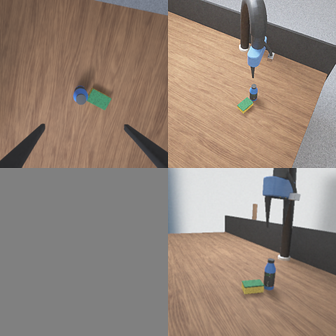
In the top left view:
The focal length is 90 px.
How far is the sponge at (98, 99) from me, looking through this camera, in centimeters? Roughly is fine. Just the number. 35
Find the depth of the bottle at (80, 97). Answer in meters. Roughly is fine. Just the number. 0.25
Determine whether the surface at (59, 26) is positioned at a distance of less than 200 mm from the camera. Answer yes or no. no
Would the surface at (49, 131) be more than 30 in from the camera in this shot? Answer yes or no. no
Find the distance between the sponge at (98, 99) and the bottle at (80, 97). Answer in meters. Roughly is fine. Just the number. 0.13
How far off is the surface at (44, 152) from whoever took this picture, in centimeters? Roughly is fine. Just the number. 40
